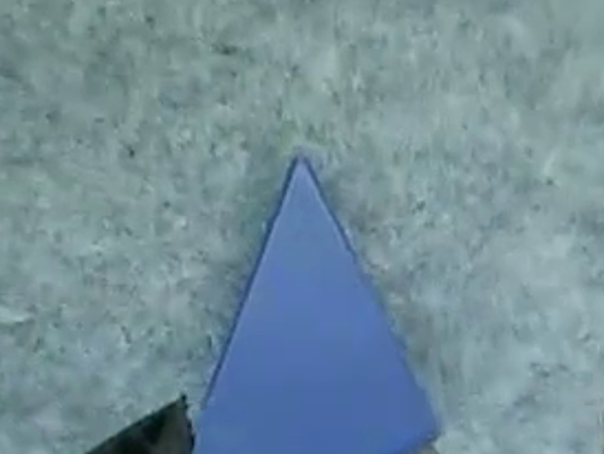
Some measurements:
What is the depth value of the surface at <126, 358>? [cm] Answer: It's about 15.8 cm away.
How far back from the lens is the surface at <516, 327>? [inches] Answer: About 6.1 in from the camera.
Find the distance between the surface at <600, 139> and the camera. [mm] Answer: I'd estimate 159 mm.
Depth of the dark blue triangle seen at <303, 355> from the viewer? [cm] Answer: 14.9 cm, roughly.
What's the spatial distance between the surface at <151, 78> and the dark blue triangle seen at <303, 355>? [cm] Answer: Estimated: 5.3 cm.
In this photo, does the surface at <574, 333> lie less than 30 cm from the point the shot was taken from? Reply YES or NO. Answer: YES
